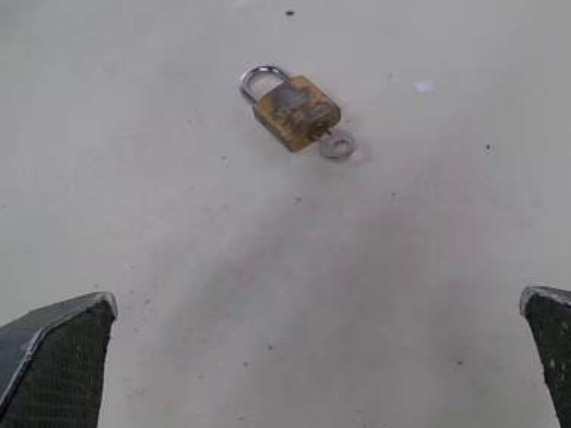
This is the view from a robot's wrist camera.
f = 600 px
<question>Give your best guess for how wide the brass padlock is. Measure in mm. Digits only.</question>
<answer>22</answer>
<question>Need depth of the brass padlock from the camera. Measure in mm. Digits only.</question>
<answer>195</answer>
